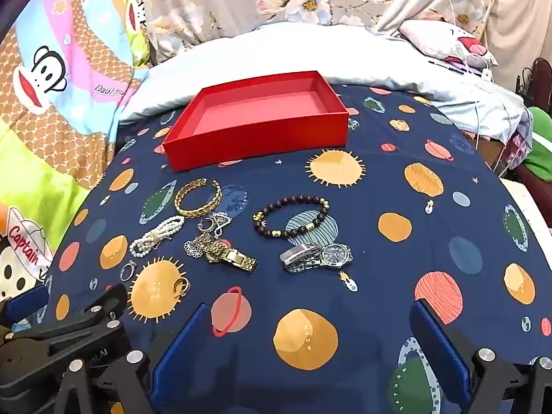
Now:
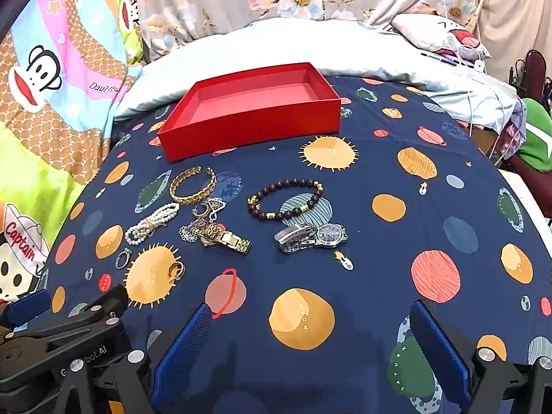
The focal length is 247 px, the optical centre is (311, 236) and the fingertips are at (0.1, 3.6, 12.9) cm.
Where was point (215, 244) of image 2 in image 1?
[221, 261]
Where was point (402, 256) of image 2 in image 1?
[406, 278]
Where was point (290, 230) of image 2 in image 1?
[296, 250]
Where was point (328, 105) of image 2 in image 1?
[335, 118]
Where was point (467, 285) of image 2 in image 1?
[469, 307]
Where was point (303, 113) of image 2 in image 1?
[310, 125]
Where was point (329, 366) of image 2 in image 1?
[331, 385]
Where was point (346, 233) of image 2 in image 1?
[352, 254]
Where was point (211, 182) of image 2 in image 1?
[217, 196]
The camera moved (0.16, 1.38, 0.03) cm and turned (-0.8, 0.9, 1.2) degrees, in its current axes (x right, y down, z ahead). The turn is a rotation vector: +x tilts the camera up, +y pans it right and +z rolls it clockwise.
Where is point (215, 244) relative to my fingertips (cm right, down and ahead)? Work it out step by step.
Same point in image 1: (221, 261)
Lens distortion: small
Corrected for the turn = (221, 261) rotated by (0.8, -0.9, -1.2) degrees = (217, 260)
Shift in y = 260 - 244 = 16 px
Pixels from centre = 260 - 236 = 24 px
Depth = (focal length * move down - pixels from centre * move ahead) / shift = (247 * 1.38 - 24 * 0.03) / 16 = (340.86 - 0.72) / 16 = 340.14 / 16 = 21.3 cm
Right of the camera ≈ -8.6 cm
Down from the camera ≈ 0.7 cm
From the fingertips = (right, down, depth) - fingertips = (-8.6, 0.7, 21.3) - (0.1, 3.6, 12.9) = (-8.7, -2.9, 8.4) cm
Between the fingers? no
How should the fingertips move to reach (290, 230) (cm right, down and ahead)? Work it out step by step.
Same point in image 1: (296, 250)
Lens distortion: small
Corrected for the turn = (296, 250) rotated by (0.8, -0.9, -1.2) degrees = (292, 247)
Shift in y = 247 - 230 = 17 px
Pixels from centre = 247 - 236 = 11 px
Depth = (focal length * move down - pixels from centre * move ahead) / shift = (247 * 1.38 - 11 * 0.03) / 17 = (340.86 - 0.33) / 17 = 340.53 / 17 = 20.0 cm
Right of the camera = (x - centre x) * depth / focal length = (290 - 311) * 20.0 / 247 = -1.7 cm
Down from the camera = (y - centre y) * depth / focal length = (230 - 236) * 20.0 / 247 = -0.5 cm
From the fingertips = (right, down, depth) - fingertips = (-1.7, -0.5, 20.0) - (0.1, 3.6, 12.9) = (-1.8, -4.1, 7.1) cm
Between the fingers? no
